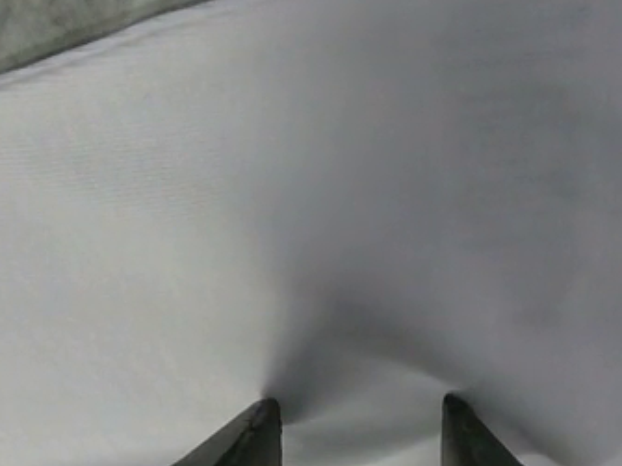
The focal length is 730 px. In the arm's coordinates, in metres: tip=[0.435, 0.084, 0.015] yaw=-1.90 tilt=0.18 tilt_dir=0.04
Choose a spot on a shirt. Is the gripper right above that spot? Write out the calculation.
Shirt: at (556, 129)
Where the gripper would land: (358, 413)
Gap right in the image ~ 0.031 m
Gap up in the image ~ 0.063 m
Image right, in the arm's axes = (cos(yaw), sin(yaw)) = (cos(-1.90), sin(-1.90)) = (-0.323, -0.946)
Image up, in the arm's axes = (-sin(yaw), cos(yaw)) = (0.946, -0.323)
Move = gap right * image right + gap up * image up = 0.031 * (-0.323, -0.946) + 0.063 * (0.946, -0.323) = (0.050, -0.050) m
New position = tip + move = (0.435, 0.084) + (0.050, -0.050) = (0.485, 0.034) m
Distance to move = sqrt(0.050**2 + (-0.050)**2) = 0.071 m
Lined up (within 0.02 m)? 0.071 >= 0.02, so no
